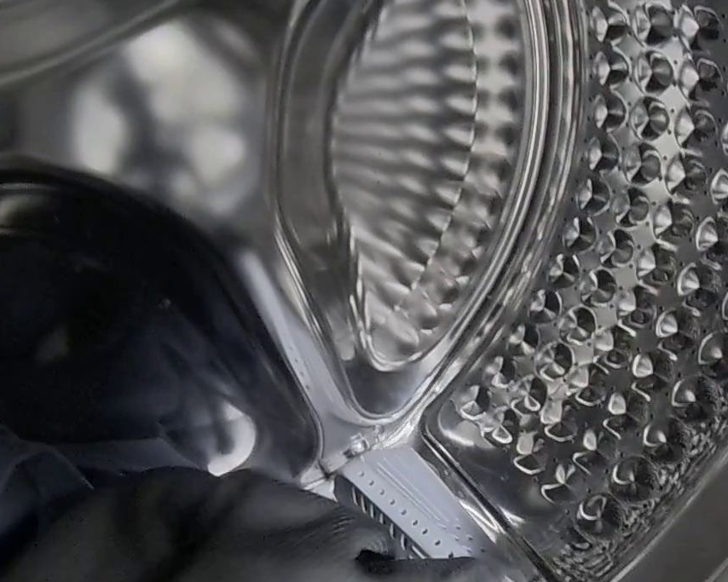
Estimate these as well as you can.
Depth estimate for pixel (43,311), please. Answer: roughly 22.6 cm
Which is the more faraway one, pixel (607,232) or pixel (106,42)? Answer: pixel (607,232)
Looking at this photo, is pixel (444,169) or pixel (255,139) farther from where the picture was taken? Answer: pixel (444,169)
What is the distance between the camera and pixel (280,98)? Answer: roughly 18.5 cm
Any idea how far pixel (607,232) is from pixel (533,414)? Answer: roughly 12.9 cm
